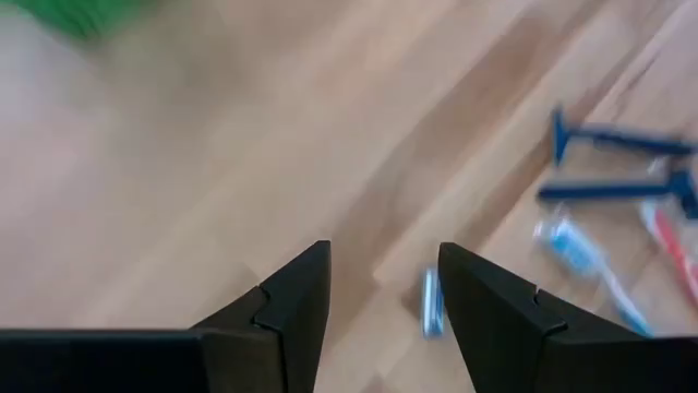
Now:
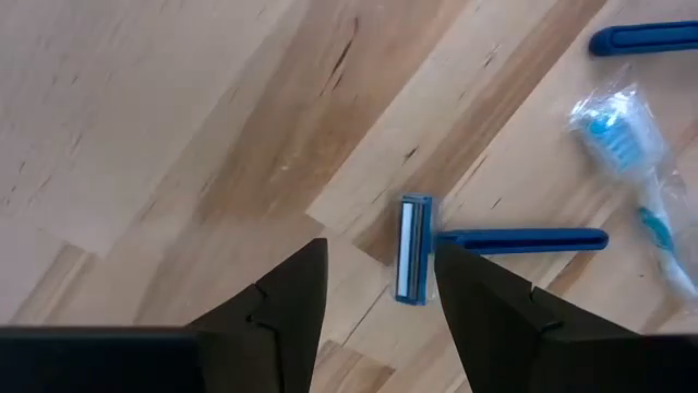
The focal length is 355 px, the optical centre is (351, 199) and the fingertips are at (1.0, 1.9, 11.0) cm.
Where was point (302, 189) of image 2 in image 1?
[370, 261]
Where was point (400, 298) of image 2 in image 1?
[425, 336]
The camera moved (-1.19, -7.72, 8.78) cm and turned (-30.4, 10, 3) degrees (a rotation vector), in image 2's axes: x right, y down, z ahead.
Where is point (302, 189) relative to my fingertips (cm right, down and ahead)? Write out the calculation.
Same point in image 1: (370, 261)
Lens distortion: small
With the camera's turn undone = (370, 261) rotated by (30.4, -10, -3) degrees = (304, 66)
Shift in y = 66 − 189 = -123 px
Pixels from centre = 66 − 199 = -133 px
Depth = (focal length × move down − pixels from centre × move ahead) / shift = (355 × (-7.72) − (-133) × 8.78) / (-123) = (-2740.6 − (-1167.74)) / (-123) = -1572.86 / (-123) = 12.8 cm
Right of the camera = (x − centre x) × depth / focal length = (302 − 351) × 12.8 / 355 = -1.8 cm
Down from the camera = (y − centre y) × depth / focal length = (189 − 199) × 12.8 / 355 = -0.4 cm
Offset = (right, down, depth) − fingertips = (-1.8, -0.4, 12.8) − (1.0, 1.9, 11.0) = (-2.8, -2.3, 1.8) cm
Between the fingers? no
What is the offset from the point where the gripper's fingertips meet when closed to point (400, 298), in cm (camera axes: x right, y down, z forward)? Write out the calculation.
Same point in image 1: (425, 336)
Lens distortion: small
With the camera's turn undone = (425, 336) rotated by (30.4, -10, -3) degrees = (360, 138)
Shift in y = 138 − 298 = -160 px
Pixels from centre = 138 − 199 = -61 px
Depth = (focal length × move down − pixels from centre × move ahead) / shift = (355 × (-7.72) − (-61) × 8.78) / (-160) = (-2740.6 − (-535.58)) / (-160) = -2205.02 / (-160) = 13.8 cm
Right of the camera = (x − centre x) × depth / focal length = (400 − 351) × 13.8 / 355 = 1.9 cm
Down from the camera = (y − centre y) × depth / focal length = (298 − 199) × 13.8 / 355 = 3.8 cm
Offset = (right, down, depth) − fingertips = (1.9, 3.8, 13.8) − (1.0, 1.9, 11.0) = (0.9, 1.9, 2.8) cm
Between the fingers? no
